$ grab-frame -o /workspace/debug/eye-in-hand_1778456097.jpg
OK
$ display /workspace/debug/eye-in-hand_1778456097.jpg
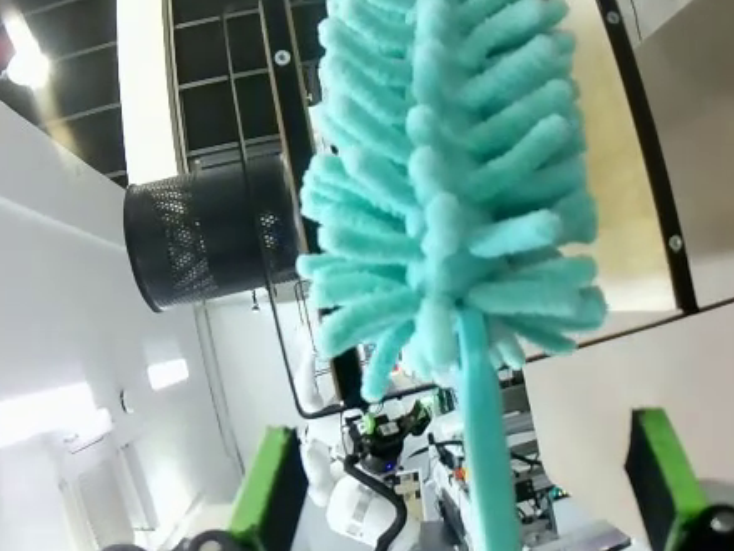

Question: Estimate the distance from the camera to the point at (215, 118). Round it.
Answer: Depth: 6.3 m.

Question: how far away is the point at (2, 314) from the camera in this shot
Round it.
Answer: The point at (2, 314) sits about 2.4 m away.

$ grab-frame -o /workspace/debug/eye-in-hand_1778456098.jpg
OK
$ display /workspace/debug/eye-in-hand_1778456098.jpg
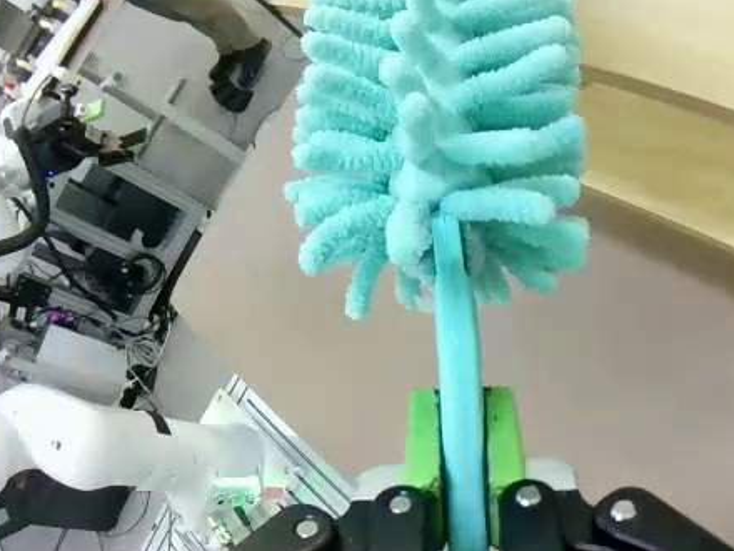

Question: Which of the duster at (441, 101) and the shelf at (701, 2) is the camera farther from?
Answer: The shelf is more distant.

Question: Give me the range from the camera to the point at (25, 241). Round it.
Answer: I'd estimate 0.7 m.

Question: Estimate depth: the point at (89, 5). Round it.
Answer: The depth is 1.8 m.

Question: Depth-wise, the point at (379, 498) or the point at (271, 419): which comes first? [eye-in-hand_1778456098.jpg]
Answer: The point at (379, 498) is nearer.

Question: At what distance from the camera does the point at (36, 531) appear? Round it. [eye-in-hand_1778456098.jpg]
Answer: It's 2.7 m away.

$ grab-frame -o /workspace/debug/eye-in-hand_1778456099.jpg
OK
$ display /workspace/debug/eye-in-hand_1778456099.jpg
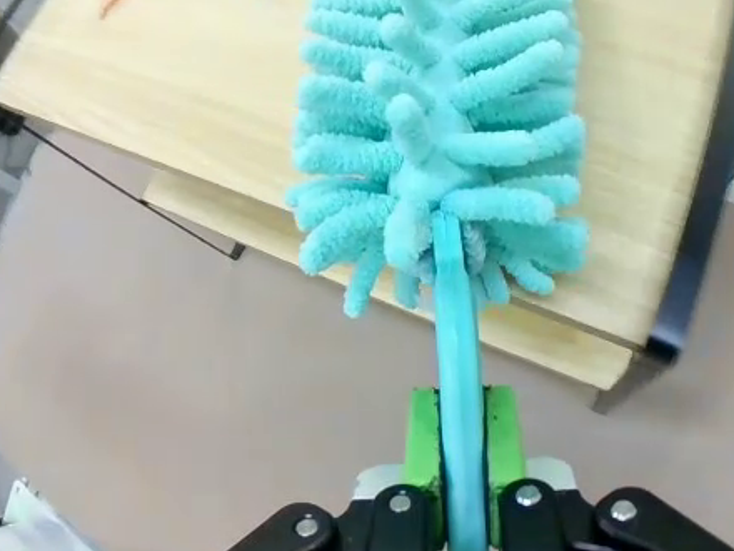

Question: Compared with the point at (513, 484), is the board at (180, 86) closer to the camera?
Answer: No

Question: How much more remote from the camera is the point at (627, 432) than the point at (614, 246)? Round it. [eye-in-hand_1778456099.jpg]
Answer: It's 0.3 m deeper.

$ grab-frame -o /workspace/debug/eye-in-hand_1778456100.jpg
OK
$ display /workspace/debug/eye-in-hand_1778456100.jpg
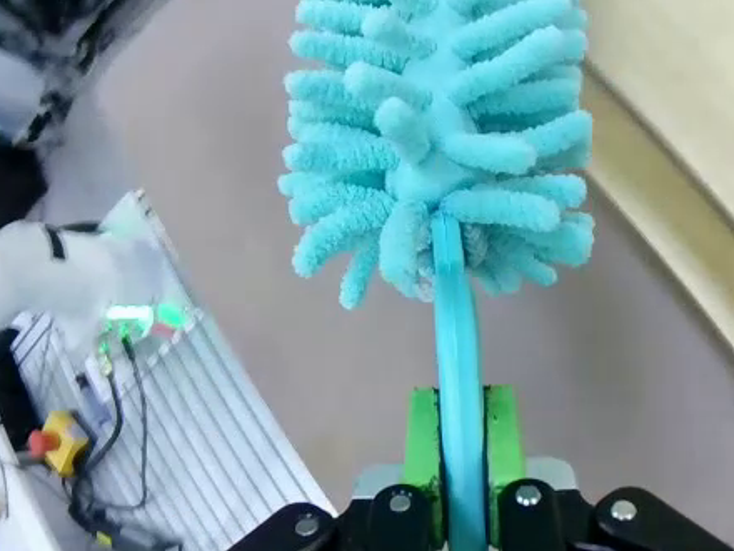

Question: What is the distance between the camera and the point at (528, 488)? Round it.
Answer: Close to 0.1 m.

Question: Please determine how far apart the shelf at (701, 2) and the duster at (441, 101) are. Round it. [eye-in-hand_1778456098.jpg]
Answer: 0.2 m or so.

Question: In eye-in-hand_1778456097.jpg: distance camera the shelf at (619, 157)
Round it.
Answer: It's roughly 0.3 m from the lens.

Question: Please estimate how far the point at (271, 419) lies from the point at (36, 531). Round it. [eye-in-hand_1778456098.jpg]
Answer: It comes to 2.6 m.

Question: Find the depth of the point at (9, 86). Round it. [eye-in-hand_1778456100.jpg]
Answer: Around 1.9 m.

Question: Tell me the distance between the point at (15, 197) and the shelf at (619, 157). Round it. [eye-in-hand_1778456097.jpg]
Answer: My estimate is 3.0 m.

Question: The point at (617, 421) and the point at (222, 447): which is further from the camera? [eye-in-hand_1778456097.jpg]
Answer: I'd go with the point at (222, 447).

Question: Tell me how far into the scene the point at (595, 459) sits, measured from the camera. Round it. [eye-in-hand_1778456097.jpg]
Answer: 0.8 m or so.

